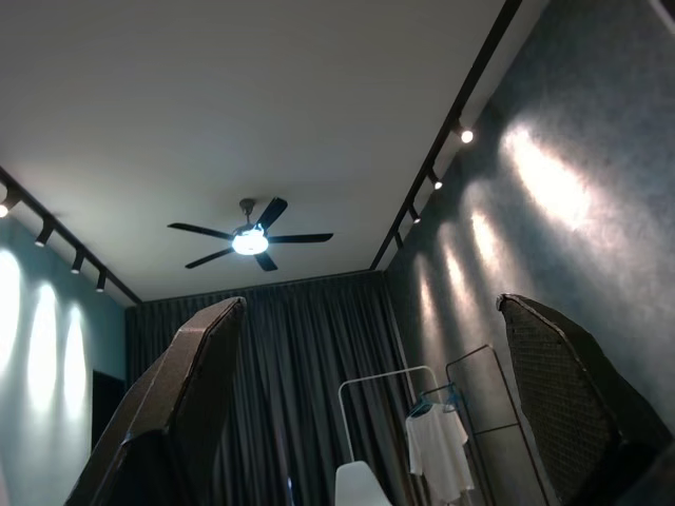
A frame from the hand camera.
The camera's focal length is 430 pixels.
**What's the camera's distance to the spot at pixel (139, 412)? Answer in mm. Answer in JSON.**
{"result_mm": 69}

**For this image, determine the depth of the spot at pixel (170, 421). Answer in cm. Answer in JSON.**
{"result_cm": 6.8}

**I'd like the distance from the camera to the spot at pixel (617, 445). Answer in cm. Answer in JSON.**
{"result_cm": 6.6}

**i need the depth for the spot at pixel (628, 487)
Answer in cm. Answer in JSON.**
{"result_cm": 6.7}

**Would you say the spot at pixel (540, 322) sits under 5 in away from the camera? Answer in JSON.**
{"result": true}

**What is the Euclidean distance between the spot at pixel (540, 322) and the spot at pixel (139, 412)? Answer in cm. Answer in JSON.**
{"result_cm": 7.9}

